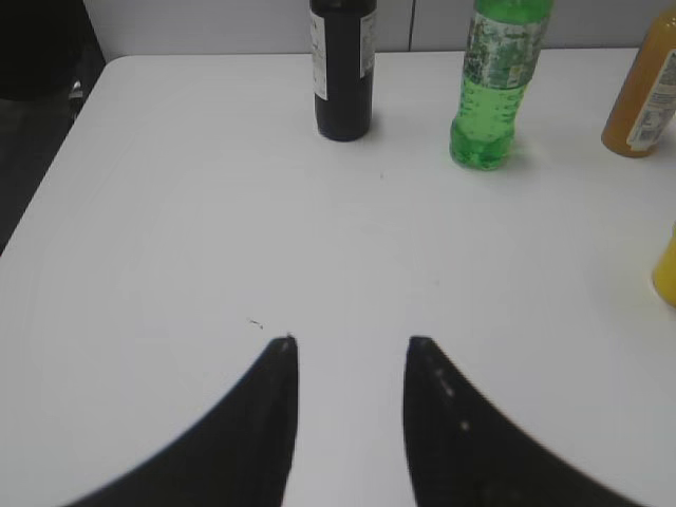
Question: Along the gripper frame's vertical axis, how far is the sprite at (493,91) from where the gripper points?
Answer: Move the gripper 0.036 meters up.

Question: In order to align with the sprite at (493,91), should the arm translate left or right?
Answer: Right, that's it.

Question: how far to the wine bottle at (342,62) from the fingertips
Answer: Looks like 0.401 meters.

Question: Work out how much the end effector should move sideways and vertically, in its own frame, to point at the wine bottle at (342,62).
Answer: Move 0.003 meters left and 0.057 meters up.

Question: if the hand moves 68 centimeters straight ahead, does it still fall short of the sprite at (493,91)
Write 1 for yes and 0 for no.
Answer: 0

